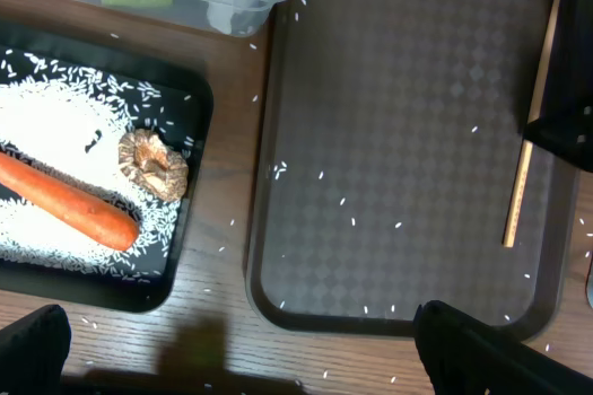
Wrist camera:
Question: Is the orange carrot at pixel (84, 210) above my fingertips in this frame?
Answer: Yes.

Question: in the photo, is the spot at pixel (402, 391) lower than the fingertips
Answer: Yes.

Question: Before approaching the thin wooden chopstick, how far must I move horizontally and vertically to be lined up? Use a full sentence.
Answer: Aiming the tool tip at the thin wooden chopstick without moving forward requires 10.9 inches to the right and 0.1 inches up.

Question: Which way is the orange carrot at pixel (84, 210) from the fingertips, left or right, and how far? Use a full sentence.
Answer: The lateral move that lines the hand up with the orange carrot is 4.7 inches to the left.

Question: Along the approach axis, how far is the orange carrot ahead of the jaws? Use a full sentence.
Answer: The orange carrot lies ahead of the gripper tips, along the gripper axis, by 6.7 inches.

